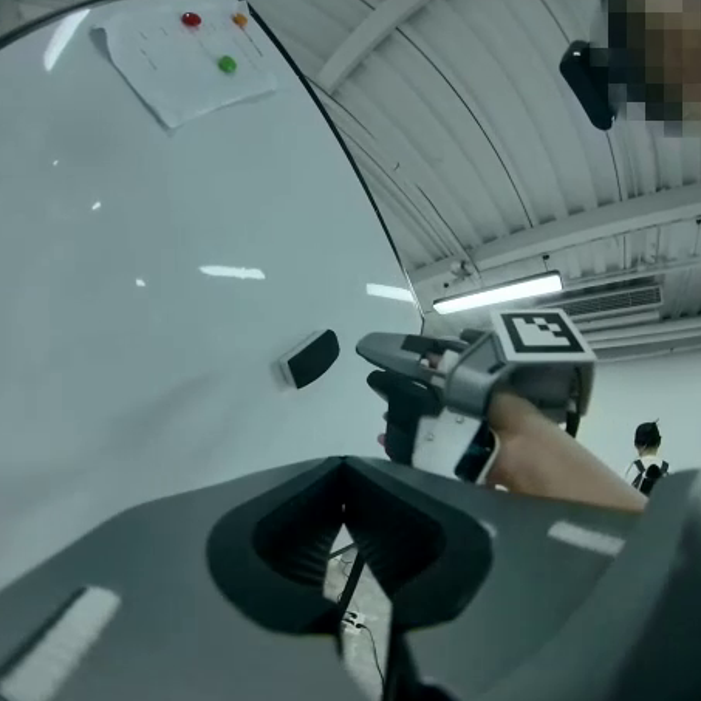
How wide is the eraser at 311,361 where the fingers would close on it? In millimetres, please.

Looks like 59 millimetres.

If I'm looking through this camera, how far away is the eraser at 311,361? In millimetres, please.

I'd estimate 346 millimetres.

